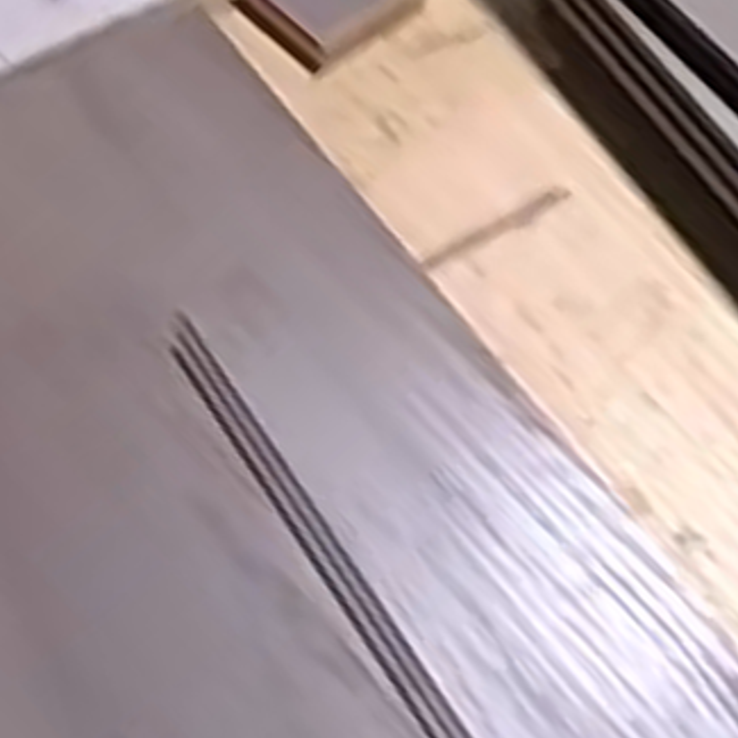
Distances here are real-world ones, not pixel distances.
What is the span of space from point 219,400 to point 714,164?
0.798ft

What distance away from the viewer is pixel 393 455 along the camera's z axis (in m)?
0.697

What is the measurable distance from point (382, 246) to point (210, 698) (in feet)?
0.684

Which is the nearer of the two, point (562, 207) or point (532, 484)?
point (532, 484)

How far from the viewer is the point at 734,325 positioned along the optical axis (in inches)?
30.00

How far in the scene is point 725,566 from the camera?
2.303ft

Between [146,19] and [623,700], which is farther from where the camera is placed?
[146,19]

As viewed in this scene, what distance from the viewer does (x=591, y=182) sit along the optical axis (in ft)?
2.615

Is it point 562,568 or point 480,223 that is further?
point 480,223

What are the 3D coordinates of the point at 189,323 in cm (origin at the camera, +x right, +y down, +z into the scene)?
(-7.1, -1.8, 71.8)

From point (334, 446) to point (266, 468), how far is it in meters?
0.028

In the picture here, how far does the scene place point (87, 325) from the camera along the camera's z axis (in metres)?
0.715

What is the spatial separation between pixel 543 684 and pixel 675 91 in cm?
27.6

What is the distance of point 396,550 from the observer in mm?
674

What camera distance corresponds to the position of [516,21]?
2.741 ft

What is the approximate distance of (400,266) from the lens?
754 mm

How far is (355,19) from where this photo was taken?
0.827m

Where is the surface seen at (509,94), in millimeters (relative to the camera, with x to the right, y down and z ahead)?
(64, -125, 818)

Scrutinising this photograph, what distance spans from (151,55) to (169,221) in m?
0.106

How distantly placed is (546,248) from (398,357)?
0.307 ft

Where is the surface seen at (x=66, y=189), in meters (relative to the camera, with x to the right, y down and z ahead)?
(-0.125, -0.074, 0.736)
